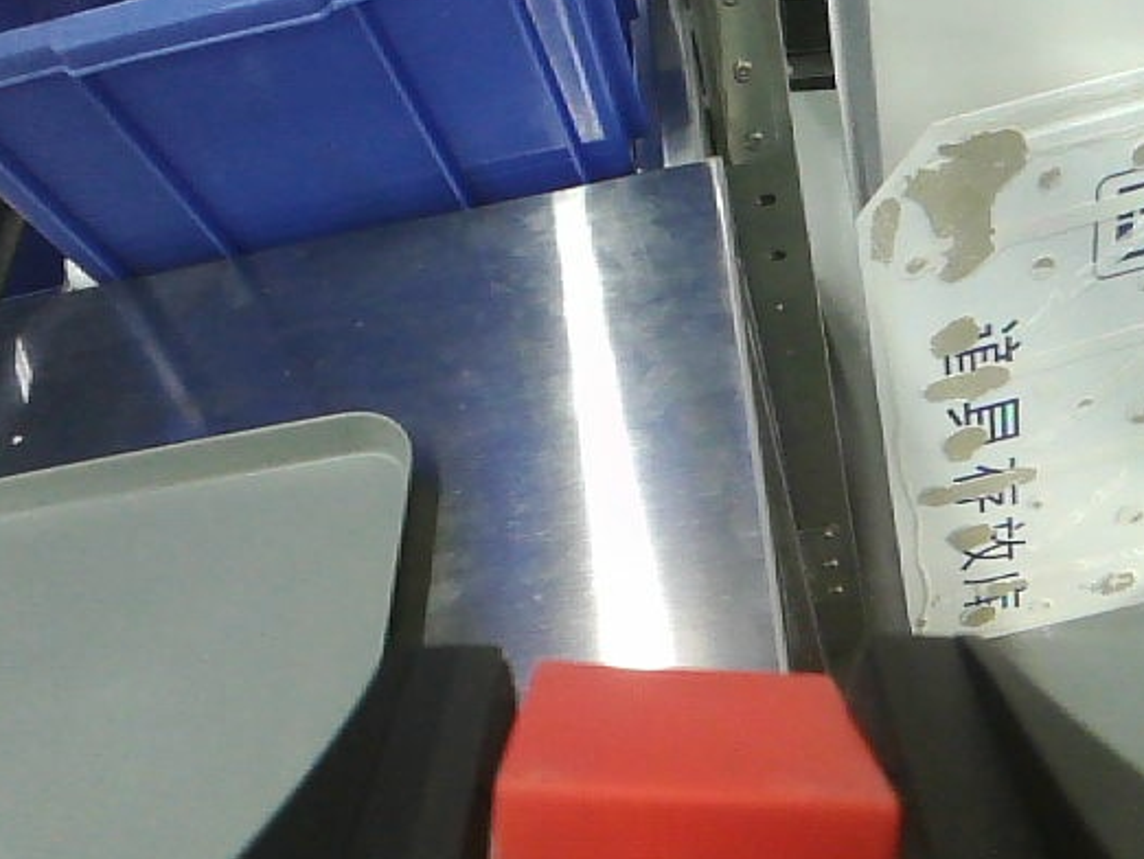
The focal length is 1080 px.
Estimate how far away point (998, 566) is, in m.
1.13
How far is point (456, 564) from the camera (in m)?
0.41
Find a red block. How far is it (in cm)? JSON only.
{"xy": [684, 774], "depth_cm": 8.9}
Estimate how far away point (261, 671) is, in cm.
39.0
